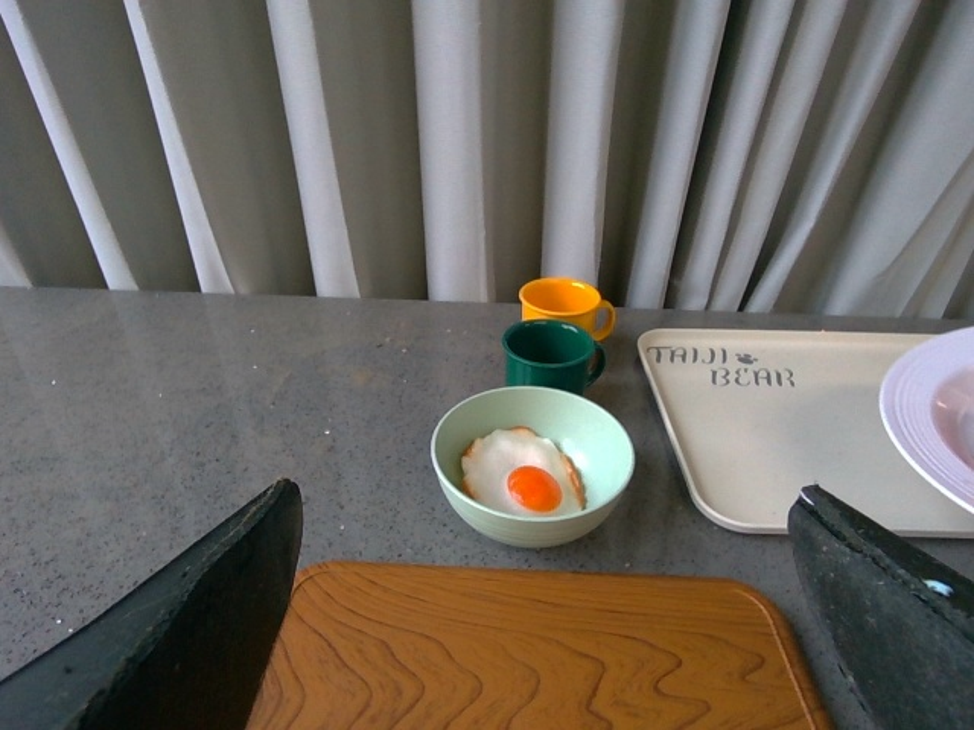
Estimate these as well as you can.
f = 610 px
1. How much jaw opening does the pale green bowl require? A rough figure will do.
approximately 12 centimeters
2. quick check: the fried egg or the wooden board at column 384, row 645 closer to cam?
the wooden board
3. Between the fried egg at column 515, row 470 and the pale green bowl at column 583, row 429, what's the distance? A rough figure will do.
approximately 6 centimeters
